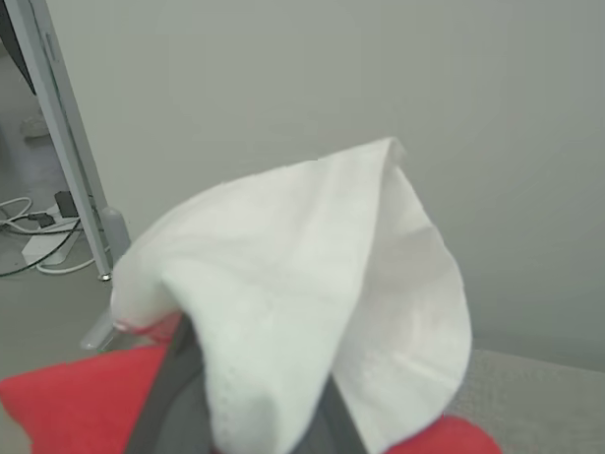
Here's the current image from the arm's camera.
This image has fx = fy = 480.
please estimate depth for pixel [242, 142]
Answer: 0.618 metres
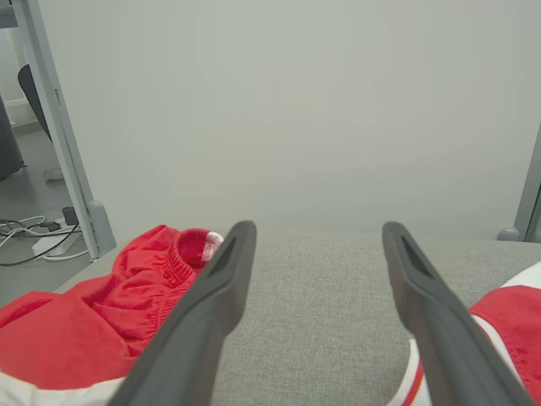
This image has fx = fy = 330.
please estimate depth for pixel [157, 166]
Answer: 0.810 metres
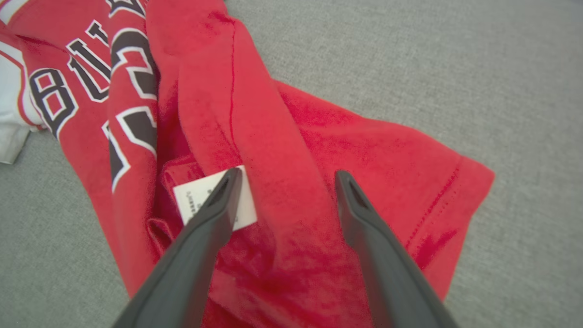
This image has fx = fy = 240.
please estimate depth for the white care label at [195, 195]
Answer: 0.103 metres
